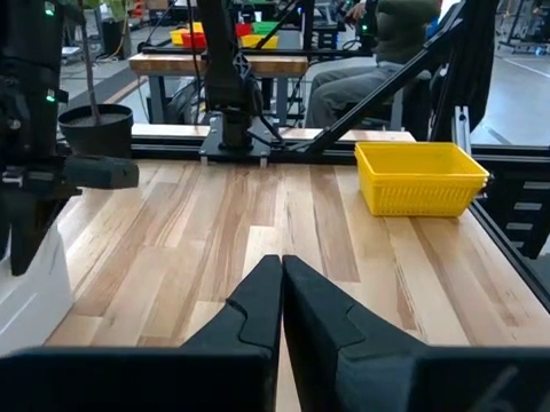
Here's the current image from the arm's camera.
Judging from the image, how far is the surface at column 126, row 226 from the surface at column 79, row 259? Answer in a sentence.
It comes to 83 mm.
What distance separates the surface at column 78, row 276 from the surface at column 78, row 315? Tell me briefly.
Roughly 64 mm.
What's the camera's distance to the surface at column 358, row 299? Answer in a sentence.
It's 412 mm away.
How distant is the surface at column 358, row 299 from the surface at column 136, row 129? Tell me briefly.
Straight line: 640 mm.
